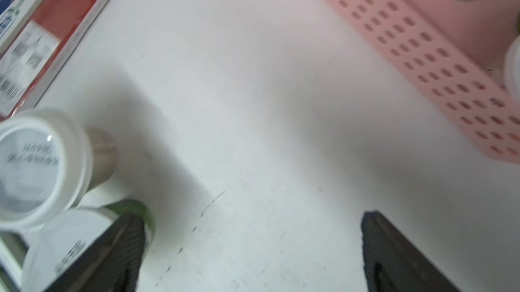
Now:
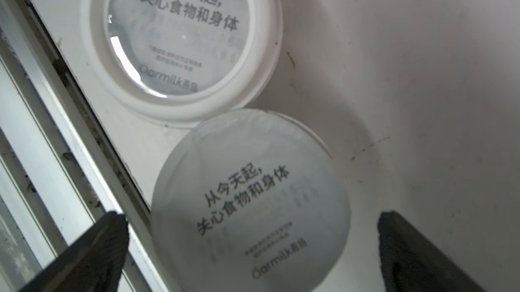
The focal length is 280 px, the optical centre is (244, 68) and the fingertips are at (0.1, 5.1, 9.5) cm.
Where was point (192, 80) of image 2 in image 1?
[40, 199]
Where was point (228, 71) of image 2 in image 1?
[52, 190]
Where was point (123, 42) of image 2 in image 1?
[0, 188]
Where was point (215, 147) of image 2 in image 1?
[55, 237]
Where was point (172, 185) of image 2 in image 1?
[33, 267]
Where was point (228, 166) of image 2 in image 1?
[65, 246]
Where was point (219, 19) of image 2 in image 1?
[50, 161]
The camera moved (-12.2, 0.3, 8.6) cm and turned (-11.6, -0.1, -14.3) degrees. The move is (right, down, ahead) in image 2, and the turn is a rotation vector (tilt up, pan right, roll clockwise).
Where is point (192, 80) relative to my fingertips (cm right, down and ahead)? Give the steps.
Same point in image 1: (40, 199)
Lens distortion: small
Corrected for the turn = (40, 199) rotated by (11.6, 0.1, 14.3) degrees = (33, 86)
Parallax in x = 33 - 192 = -159 px
Pixels from centre = 33 - 244 = -211 px
Depth = (focal length * move right - pixels from centre * move ahead) / parallax = (280 * (-12.2) - (-211) * 8.6) / (-159) = (-3416 - (-1814.6)) / (-159) = -1601.4 / (-159) = 10.1 cm
Right of the camera = (x - centre x) * depth / focal length = (192 - 244) * 10.1 / 280 = -1.9 cm
Down from the camera = (y - centre y) * depth / focal length = (80 - 68) * 10.1 / 280 = 0.4 cm
Offset = (right, down, depth) - fingertips = (-1.9, 0.4, 10.1) - (0.1, 5.1, 9.5) = (-2.0, -4.7, 0.6) cm
Is that point where the fingertips would close? no
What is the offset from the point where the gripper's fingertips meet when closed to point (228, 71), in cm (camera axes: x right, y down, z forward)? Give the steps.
Same point in image 1: (52, 190)
Lens distortion: small
Corrected for the turn = (52, 190) rotated by (11.6, 0.1, 14.3) degrees = (46, 80)
Parallax in x = 46 - 228 = -182 px
Pixels from centre = 46 - 244 = -198 px
Depth = (focal length * move right - pixels from centre * move ahead) / parallax = (280 * (-12.2) - (-198) * 8.6) / (-182) = (-3416 - (-1702.8)) / (-182) = -1713.2 / (-182) = 9.4 cm
Right of the camera = (x - centre x) * depth / focal length = (228 - 244) * 9.4 / 280 = -0.5 cm
Down from the camera = (y - centre y) * depth / focal length = (71 - 68) * 9.4 / 280 = 0.1 cm
Offset = (right, down, depth) - fingertips = (-0.5, 0.1, 9.4) - (0.1, 5.1, 9.5) = (-0.6, -5.0, -0.1) cm
Is that point where the fingertips would close? no
